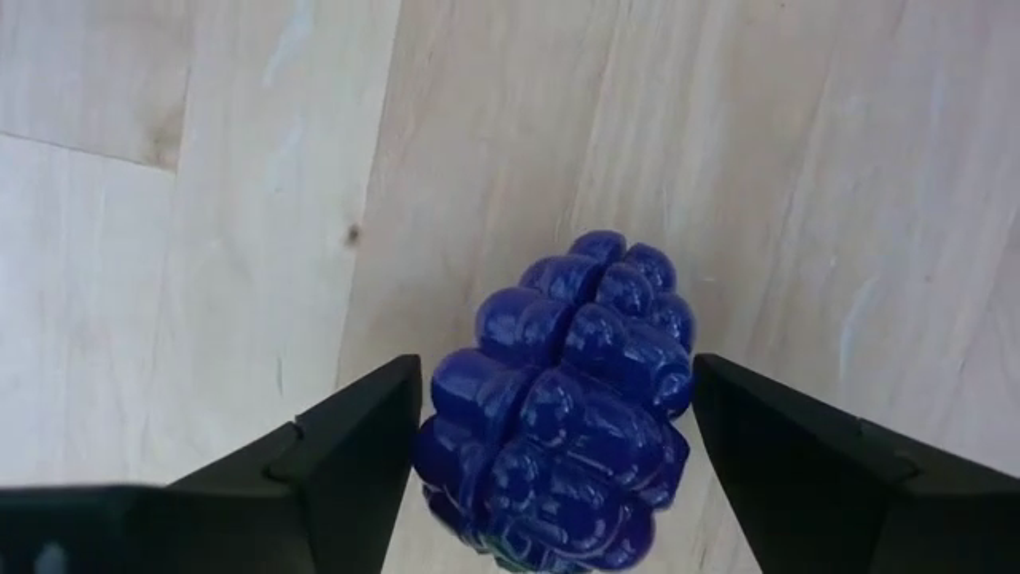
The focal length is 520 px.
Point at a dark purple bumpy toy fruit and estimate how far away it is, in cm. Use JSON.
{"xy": [558, 413], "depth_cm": 8.2}
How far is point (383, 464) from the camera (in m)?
0.083
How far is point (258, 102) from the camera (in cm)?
12.1
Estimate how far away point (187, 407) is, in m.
0.131
